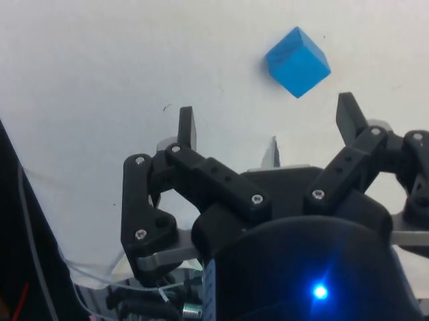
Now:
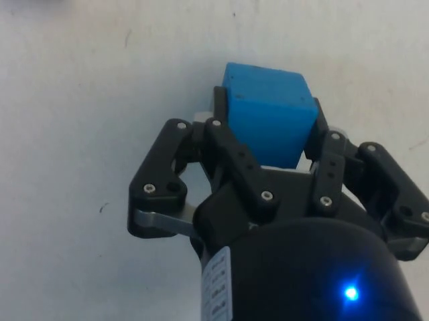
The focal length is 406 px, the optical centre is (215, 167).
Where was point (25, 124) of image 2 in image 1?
[127, 33]
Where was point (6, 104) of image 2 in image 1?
[117, 16]
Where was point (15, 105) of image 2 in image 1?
[124, 18]
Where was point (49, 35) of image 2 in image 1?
out of view
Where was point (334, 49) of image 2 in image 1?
[356, 9]
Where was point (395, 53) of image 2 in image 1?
[394, 19]
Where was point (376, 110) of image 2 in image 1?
[375, 58]
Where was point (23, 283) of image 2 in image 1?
[89, 160]
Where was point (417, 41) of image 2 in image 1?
[410, 12]
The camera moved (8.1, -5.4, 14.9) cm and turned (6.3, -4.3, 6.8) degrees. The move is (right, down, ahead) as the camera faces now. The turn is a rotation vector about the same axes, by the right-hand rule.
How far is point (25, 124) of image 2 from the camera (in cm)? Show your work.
In image 1: (127, 33)
Lens distortion: small
Corrected for the turn = (127, 33) rotated by (-6.3, 4.3, -6.8) degrees = (148, 91)
Shift in x = 148 − 25 = 123 px
Pixels from centre = 148 − 215 = -67 px
Depth = (focal length × move right − pixels from centre × move ahead) / shift = (406 × 8.1 − (-67) × 14.9) / 123 = (3288.6 − (-998.3)) / 123 = 4286.9 / 123 = 34.9 cm
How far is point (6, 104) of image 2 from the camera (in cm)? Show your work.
In image 1: (117, 16)
Lens distortion: small
Corrected for the turn = (117, 16) rotated by (-6.3, 4.3, -6.8) degrees = (138, 77)
Shift in x = 138 − 6 = 132 px
Pixels from centre = 138 − 215 = -77 px
Depth = (focal length × move right − pixels from centre × move ahead) / shift = (406 × 8.1 − (-77) × 14.9) / 132 = (3288.6 − (-1147.3)) / 132 = 4435.9 / 132 = 33.6 cm
